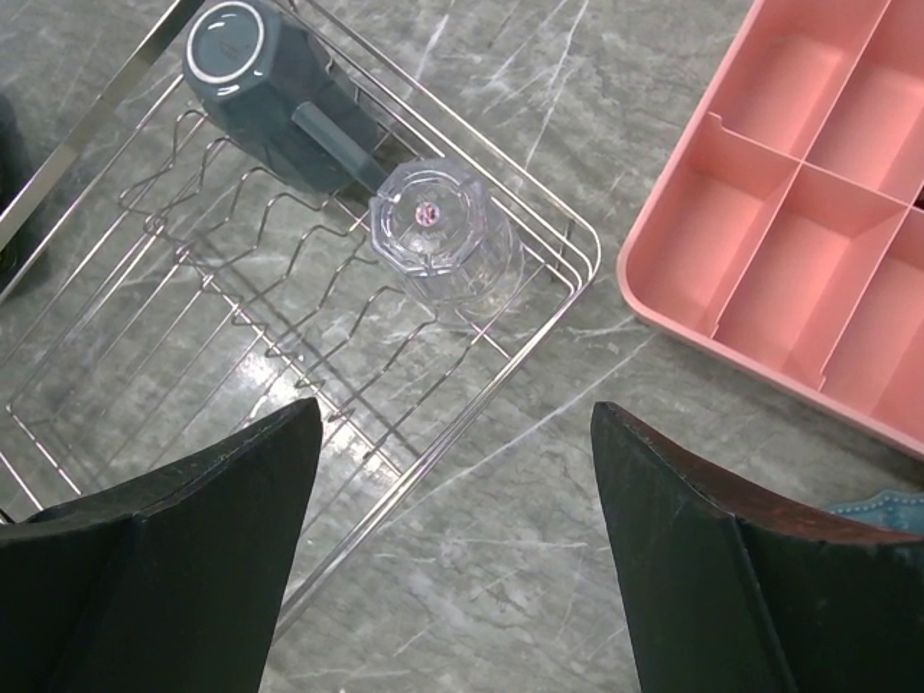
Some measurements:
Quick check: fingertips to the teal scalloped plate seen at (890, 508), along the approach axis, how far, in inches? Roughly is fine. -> 2 in
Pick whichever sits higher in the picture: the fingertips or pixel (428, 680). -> the fingertips
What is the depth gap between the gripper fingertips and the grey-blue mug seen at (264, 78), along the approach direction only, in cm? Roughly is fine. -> 22 cm
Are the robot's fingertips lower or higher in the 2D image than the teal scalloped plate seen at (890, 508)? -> higher
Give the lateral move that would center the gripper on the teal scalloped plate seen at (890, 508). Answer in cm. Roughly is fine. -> 25 cm right
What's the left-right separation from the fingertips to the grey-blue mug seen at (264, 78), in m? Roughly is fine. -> 0.11 m left
